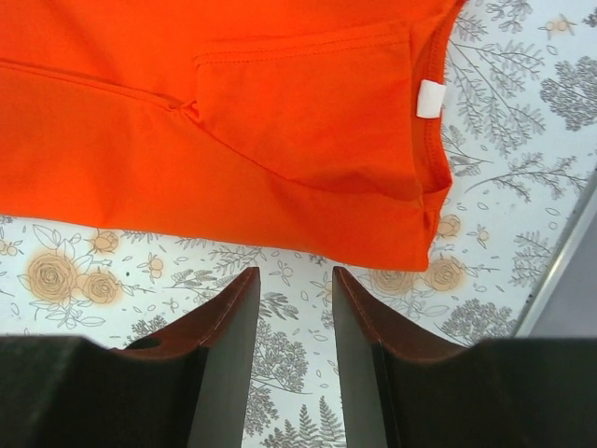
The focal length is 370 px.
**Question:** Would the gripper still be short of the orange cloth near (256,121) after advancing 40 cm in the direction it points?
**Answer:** No.

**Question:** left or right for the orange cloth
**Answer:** Left.

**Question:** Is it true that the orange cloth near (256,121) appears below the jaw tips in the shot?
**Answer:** No.

